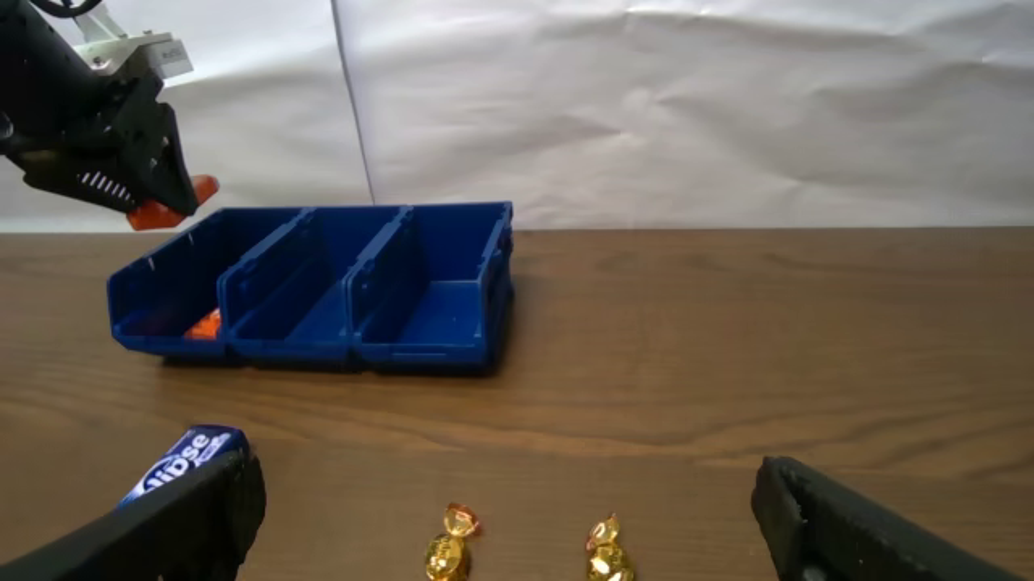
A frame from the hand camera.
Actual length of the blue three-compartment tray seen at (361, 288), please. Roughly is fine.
About 308 millimetres.

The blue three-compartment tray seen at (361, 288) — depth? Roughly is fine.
About 377 millimetres.

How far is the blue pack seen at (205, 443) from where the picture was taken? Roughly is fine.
About 315 millimetres.

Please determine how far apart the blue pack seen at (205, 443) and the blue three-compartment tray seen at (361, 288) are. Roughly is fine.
About 136 millimetres.

